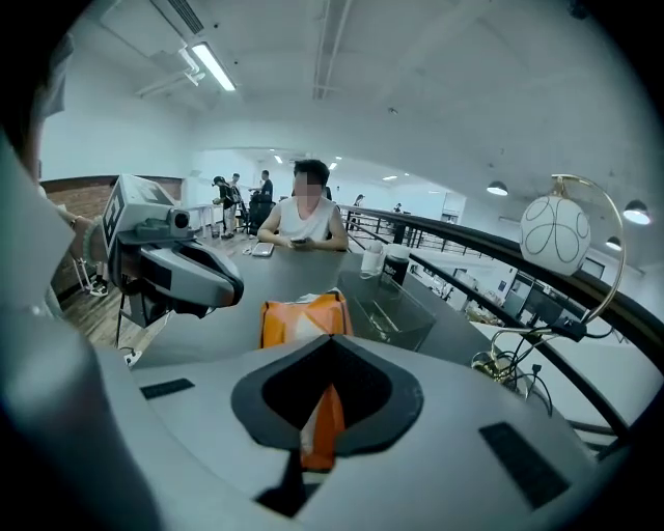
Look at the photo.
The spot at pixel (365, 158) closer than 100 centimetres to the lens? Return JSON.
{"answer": false}

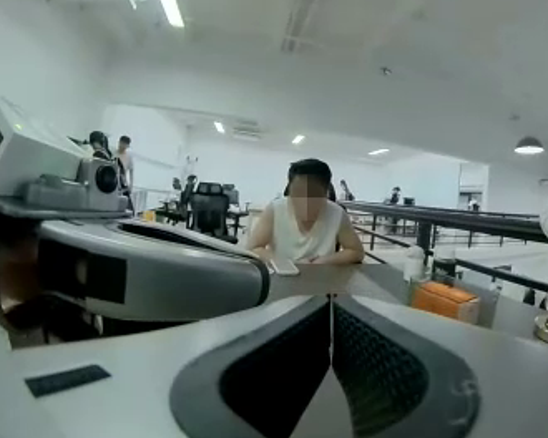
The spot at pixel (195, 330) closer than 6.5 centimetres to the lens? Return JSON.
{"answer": false}

